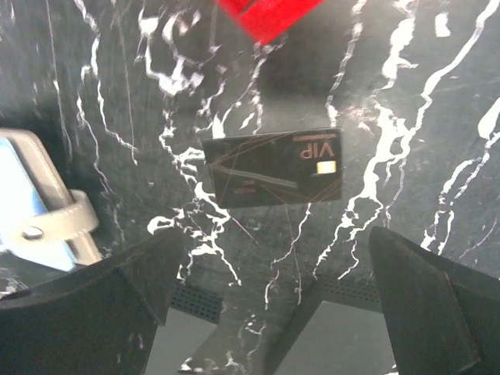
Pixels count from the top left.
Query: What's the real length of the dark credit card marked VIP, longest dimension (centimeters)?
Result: 8.4 cm
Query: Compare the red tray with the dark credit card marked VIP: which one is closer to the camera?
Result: The red tray
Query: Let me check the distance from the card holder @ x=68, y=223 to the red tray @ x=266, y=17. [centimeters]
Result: 15.9 cm
